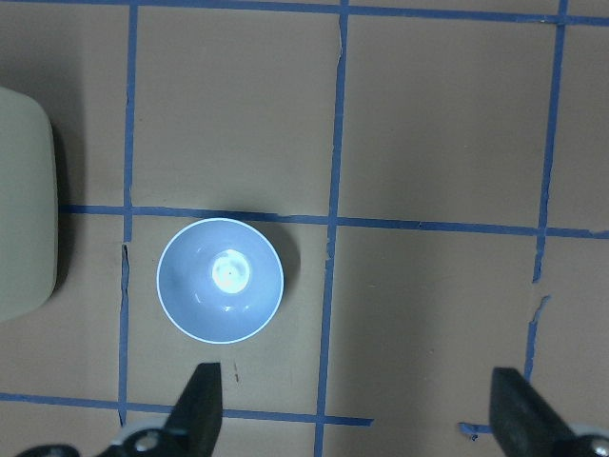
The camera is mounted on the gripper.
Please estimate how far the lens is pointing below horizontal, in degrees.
85°.
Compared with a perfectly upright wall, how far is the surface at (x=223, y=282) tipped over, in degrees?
90°.
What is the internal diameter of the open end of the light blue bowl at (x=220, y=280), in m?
0.126 m.
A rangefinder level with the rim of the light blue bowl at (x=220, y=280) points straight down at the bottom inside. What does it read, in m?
0.047 m.
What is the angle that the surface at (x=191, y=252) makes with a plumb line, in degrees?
40°.
